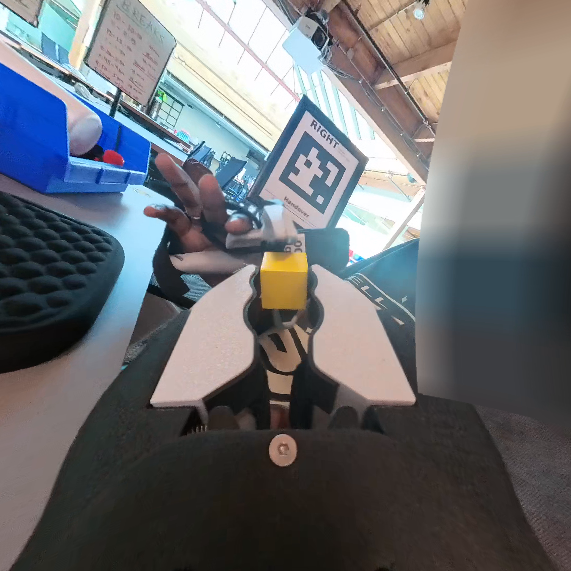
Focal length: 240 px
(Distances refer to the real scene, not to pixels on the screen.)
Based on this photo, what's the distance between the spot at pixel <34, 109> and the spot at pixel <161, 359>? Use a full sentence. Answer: The distance of the spot at pixel <34, 109> from the spot at pixel <161, 359> is about 13.0 in.
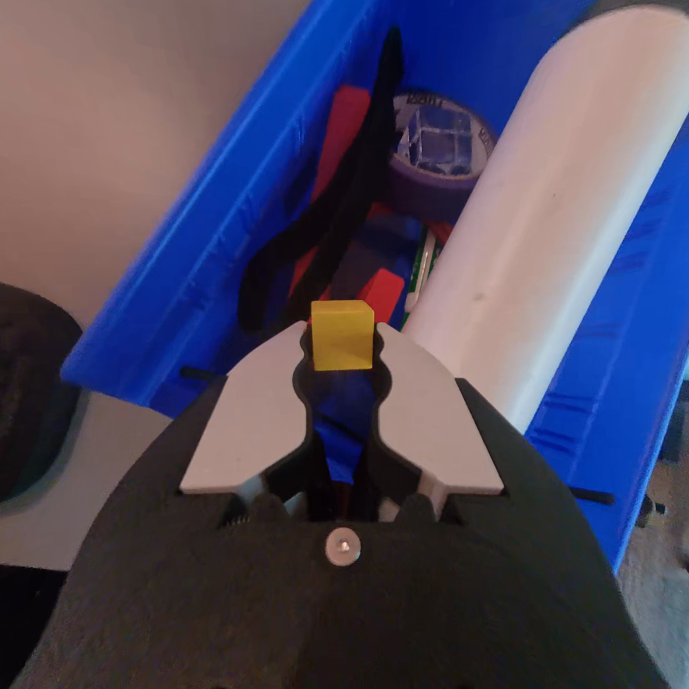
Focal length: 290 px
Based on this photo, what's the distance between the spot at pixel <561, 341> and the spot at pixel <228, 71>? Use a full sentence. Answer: The distance of the spot at pixel <561, 341> from the spot at pixel <228, 71> is about 10.8 in.
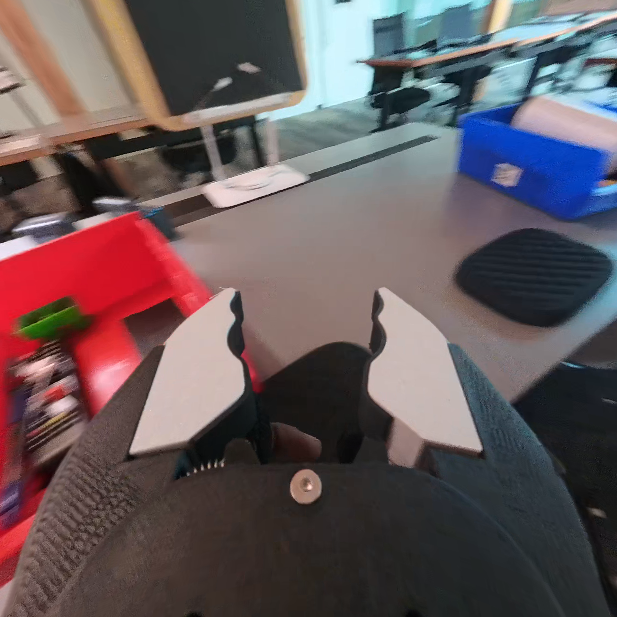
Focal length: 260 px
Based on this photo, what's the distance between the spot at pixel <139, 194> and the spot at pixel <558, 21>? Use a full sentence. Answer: The distance of the spot at pixel <139, 194> from the spot at pixel <558, 21> is about 197.3 in.
